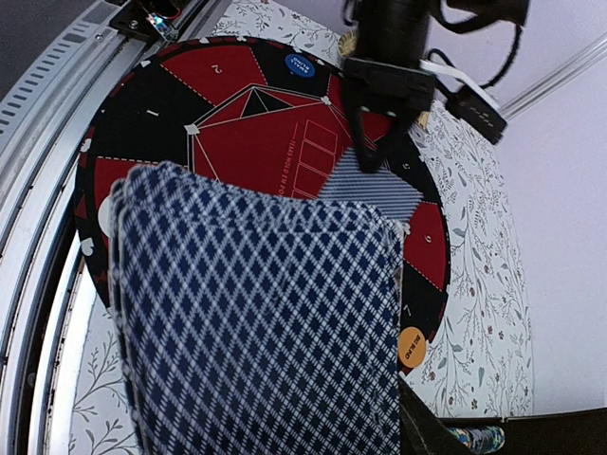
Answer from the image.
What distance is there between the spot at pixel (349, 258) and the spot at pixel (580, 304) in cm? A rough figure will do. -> I get 64 cm.
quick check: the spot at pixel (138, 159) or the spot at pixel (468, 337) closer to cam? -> The nearer one is the spot at pixel (138, 159).
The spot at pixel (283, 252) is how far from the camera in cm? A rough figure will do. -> Close to 6 cm.
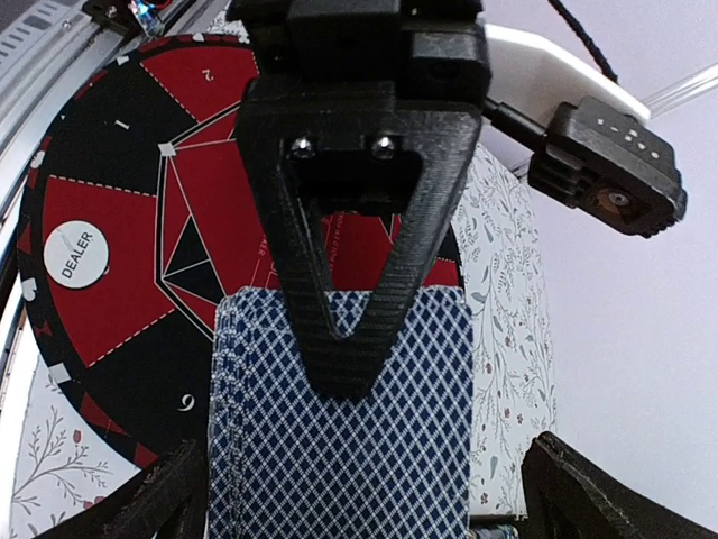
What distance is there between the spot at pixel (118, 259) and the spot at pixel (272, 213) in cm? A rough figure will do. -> I get 19 cm.
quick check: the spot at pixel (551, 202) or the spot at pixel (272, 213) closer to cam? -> The nearer one is the spot at pixel (272, 213).
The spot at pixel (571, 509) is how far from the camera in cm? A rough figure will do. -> Close to 6 cm.
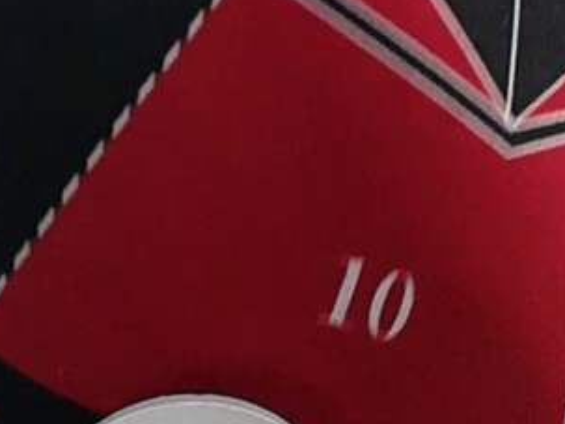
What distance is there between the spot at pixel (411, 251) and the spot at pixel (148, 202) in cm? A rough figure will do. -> I get 5 cm.
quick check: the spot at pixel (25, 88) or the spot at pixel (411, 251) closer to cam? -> The nearer one is the spot at pixel (25, 88).
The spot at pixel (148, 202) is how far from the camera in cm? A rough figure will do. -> Close to 11 cm.
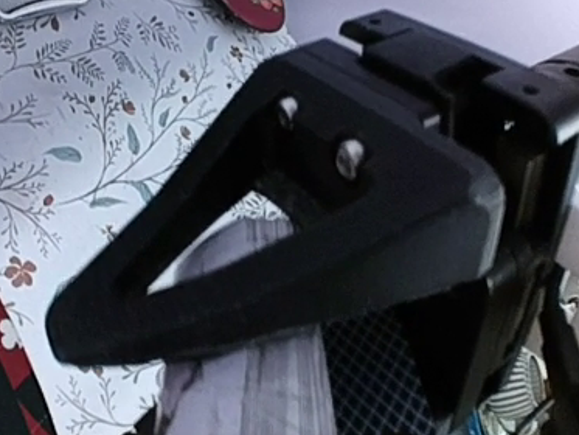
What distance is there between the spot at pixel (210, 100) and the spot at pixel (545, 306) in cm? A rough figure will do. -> I get 37 cm.
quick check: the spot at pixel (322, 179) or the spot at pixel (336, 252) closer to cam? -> The nearer one is the spot at pixel (336, 252).
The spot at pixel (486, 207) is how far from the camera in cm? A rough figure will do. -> Close to 8 cm.
